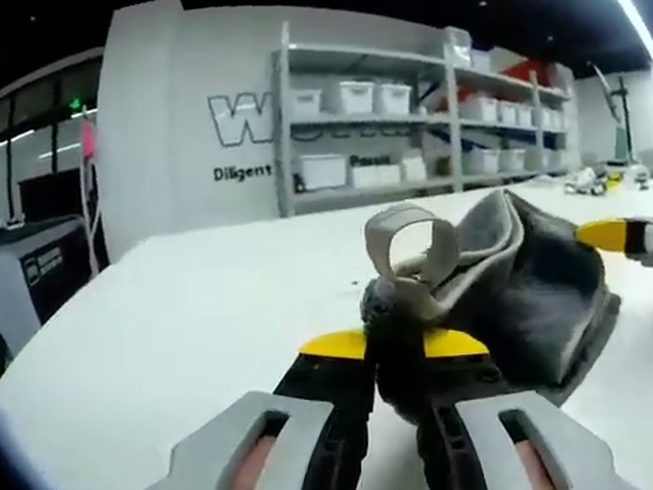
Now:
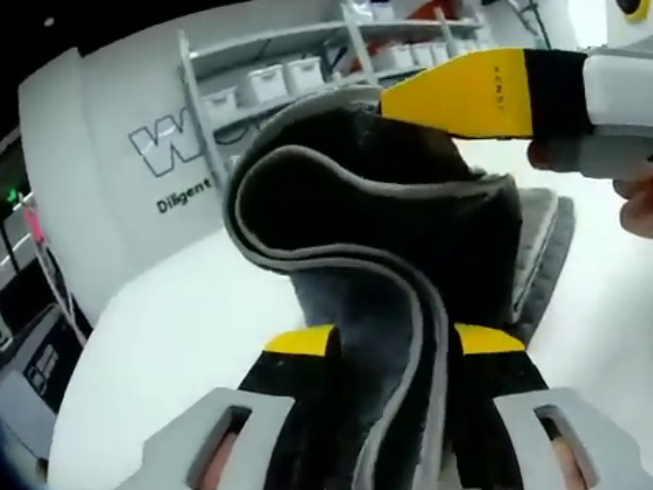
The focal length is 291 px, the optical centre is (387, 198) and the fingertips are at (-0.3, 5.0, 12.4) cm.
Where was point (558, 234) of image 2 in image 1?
[604, 324]
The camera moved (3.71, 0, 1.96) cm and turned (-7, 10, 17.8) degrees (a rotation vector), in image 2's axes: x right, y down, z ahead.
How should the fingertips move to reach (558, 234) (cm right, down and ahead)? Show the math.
Match in image 1: (604, 324)
Lens distortion: too large to triangulate
Estimated depth: about 20.1 cm
Right of the camera: about 13.5 cm
Down from the camera: about 2.8 cm
From the fingertips = (right, down, depth) - fingertips = (13.5, 2.8, 20.1) - (-0.3, 5.0, 12.4) = (13.8, -2.2, 7.7) cm
Would the fingertips close on that exact spot? no
